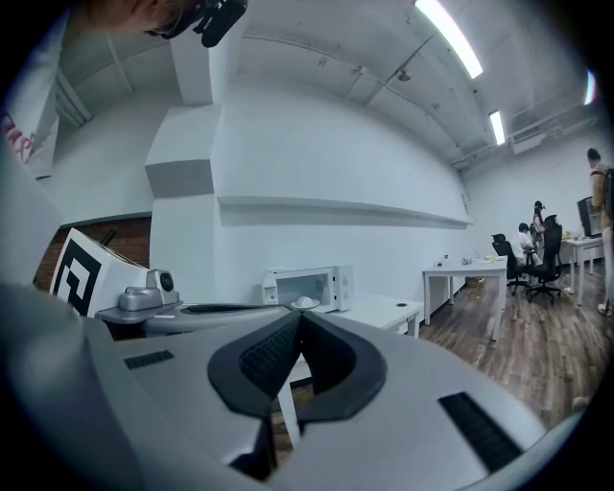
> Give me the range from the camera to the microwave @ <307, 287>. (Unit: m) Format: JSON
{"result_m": 0.98}
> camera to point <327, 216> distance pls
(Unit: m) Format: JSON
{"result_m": 1.20}
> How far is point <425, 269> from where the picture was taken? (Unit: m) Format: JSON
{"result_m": 1.56}
